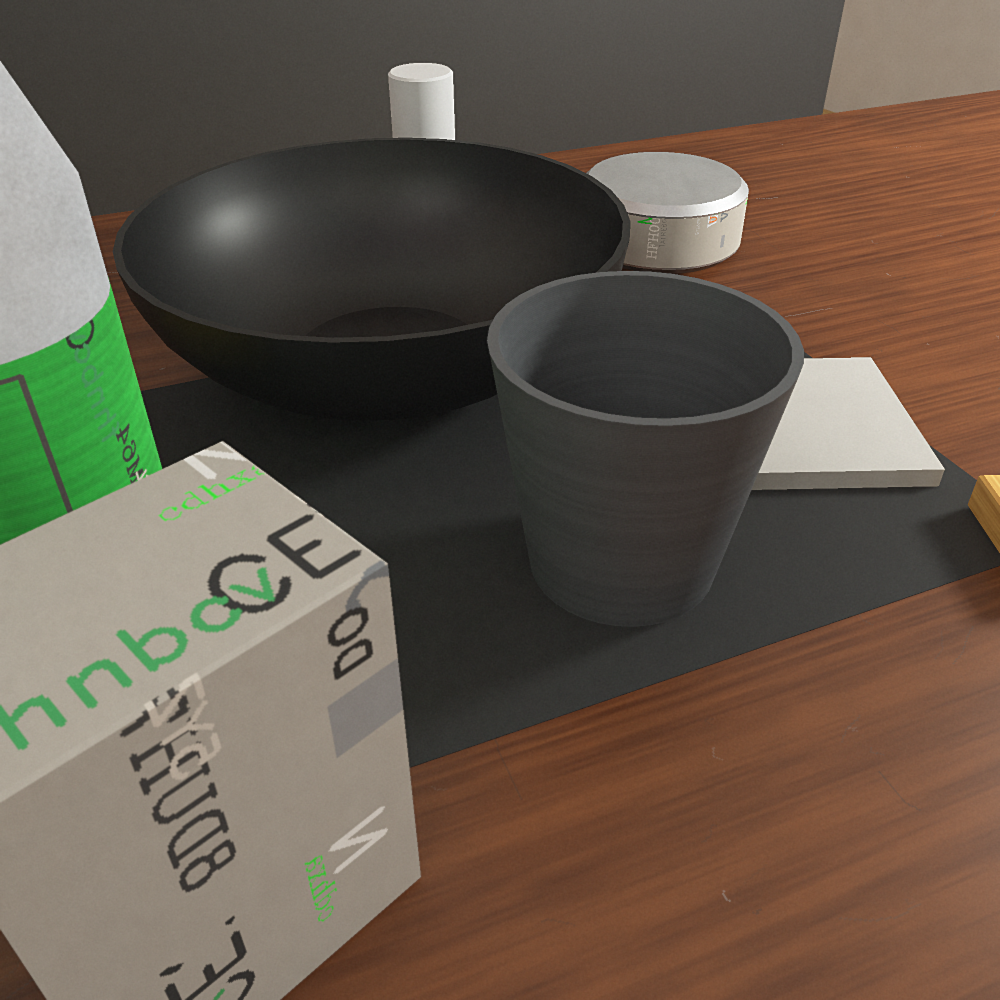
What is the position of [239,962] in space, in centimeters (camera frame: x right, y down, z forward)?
(-5.0, 8.8, 18.2)

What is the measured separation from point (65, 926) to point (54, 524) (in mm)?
66

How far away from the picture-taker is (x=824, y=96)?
3.112 ft

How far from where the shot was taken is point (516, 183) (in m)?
0.439

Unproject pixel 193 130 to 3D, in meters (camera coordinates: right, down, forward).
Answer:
(-0.242, -0.292, 0.751)

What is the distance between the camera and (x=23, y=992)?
0.662 feet

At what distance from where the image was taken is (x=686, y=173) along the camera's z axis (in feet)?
1.599

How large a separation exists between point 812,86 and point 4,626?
0.977m

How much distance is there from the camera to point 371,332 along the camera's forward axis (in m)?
0.420

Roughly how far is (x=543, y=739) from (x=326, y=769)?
3.58 inches

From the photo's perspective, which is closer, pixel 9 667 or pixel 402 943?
pixel 9 667

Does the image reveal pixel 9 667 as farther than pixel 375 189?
No

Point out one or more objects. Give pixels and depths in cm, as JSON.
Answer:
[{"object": "cup", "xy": [627, 480], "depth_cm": 23.9}]

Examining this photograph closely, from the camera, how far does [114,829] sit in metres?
0.141

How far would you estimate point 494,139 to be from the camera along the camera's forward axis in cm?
84.8

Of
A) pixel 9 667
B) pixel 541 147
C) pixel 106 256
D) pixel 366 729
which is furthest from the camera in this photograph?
pixel 541 147

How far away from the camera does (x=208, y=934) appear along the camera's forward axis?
170mm

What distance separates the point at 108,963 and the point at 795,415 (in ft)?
0.954
